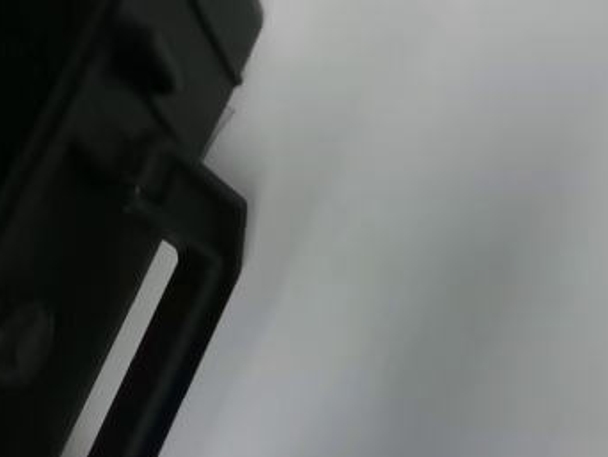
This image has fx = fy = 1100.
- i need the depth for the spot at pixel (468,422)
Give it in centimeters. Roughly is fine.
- Approximately 30 centimeters
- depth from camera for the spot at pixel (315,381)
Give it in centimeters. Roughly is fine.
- Approximately 30 centimeters
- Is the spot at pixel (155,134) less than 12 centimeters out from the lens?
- No
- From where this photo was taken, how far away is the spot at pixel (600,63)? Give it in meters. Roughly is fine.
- Approximately 0.31 meters
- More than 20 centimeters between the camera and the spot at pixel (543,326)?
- Yes
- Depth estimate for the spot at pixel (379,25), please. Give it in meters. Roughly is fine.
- Approximately 0.32 meters
